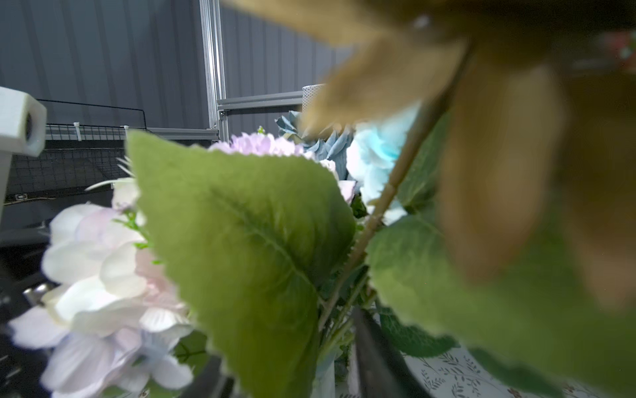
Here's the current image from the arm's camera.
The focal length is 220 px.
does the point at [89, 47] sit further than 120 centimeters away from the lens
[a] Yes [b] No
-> b
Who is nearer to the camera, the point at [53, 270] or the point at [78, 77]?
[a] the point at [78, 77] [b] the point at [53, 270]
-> b
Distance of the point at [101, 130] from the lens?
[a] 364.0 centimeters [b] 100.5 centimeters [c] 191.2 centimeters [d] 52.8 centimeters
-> d
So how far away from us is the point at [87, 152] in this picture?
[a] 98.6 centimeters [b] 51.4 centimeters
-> b
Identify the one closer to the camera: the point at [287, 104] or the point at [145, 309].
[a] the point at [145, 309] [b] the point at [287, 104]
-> a
